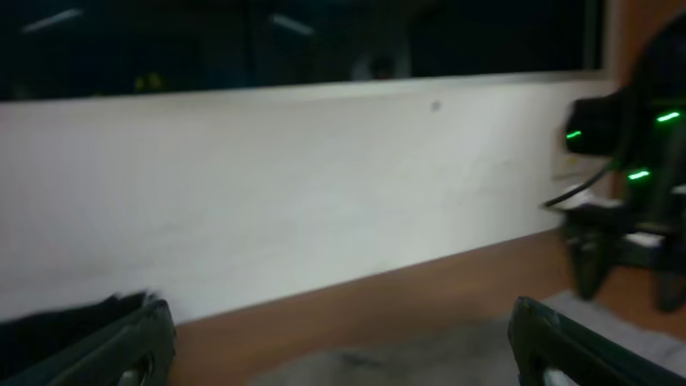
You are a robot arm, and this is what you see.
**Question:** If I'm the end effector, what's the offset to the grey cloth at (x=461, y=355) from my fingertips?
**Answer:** 15.4 centimetres to the right, then 31.8 centimetres down, then 24.4 centimetres forward

